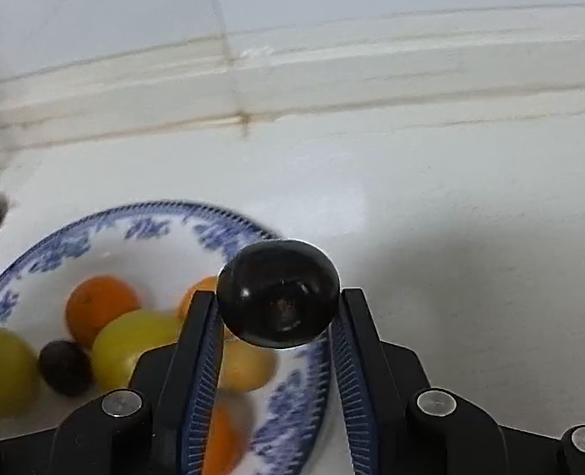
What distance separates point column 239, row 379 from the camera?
I'd estimate 22.8 centimetres.
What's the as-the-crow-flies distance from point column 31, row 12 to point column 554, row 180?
The distance is about 37.5 centimetres.
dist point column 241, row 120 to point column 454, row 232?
That's roughly 17.7 centimetres.
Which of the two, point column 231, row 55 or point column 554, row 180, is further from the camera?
Point column 231, row 55 is further.
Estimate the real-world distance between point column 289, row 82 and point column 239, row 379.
It's about 21.1 centimetres.
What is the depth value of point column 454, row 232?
Its depth is about 28.2 centimetres.
